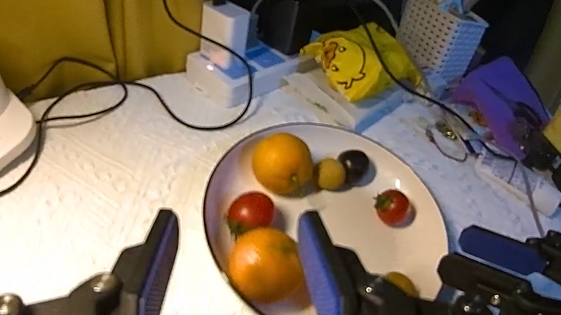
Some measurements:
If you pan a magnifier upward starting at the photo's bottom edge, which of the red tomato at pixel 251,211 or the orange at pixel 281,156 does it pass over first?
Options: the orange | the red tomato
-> the red tomato
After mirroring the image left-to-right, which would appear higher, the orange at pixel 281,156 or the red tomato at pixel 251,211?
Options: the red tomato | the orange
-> the orange
